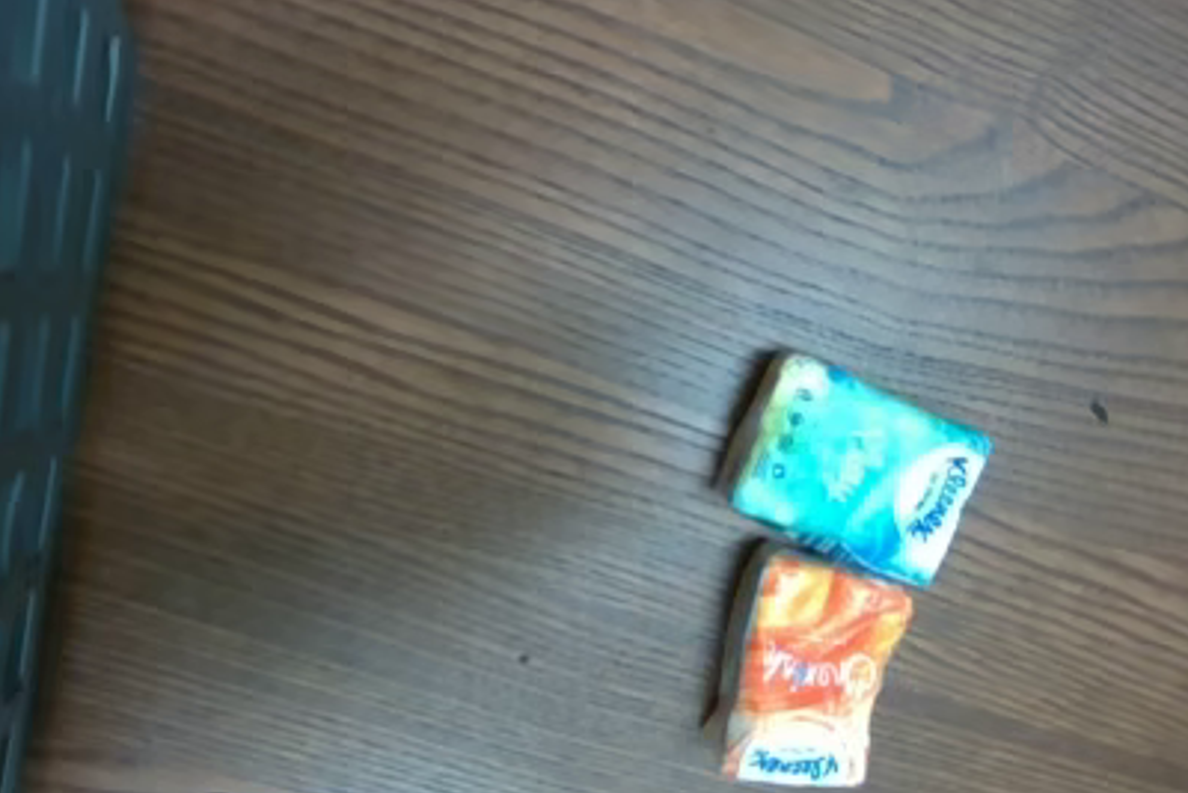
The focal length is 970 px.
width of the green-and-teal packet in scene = 5.2 cm
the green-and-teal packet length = 7.4 cm
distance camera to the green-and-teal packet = 30.1 cm
